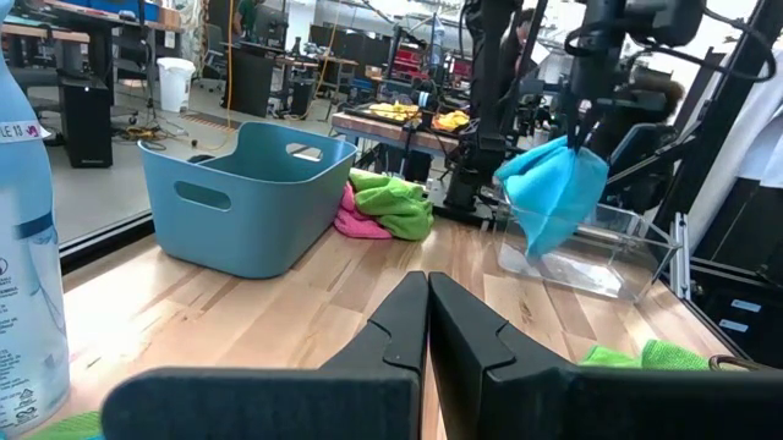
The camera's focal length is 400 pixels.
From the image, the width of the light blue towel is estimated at 5 in.
